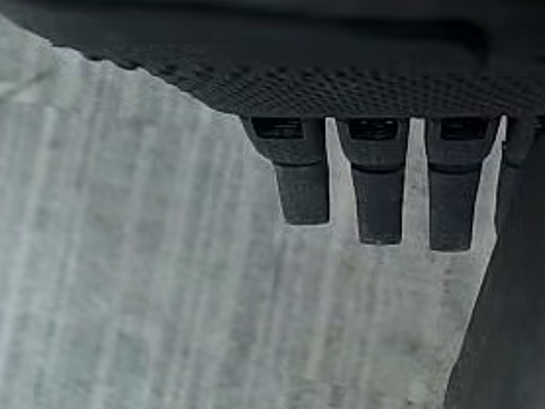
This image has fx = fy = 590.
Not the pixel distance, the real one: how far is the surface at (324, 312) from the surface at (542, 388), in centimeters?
About 48.5cm apart.
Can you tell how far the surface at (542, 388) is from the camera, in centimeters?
Somewhere near 5.6cm.
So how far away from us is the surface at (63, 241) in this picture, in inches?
I'd say 23.9in.
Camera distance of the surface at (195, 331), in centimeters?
56.7cm.
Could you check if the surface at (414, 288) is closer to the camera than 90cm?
yep
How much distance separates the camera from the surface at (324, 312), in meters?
I'd say 0.534m.
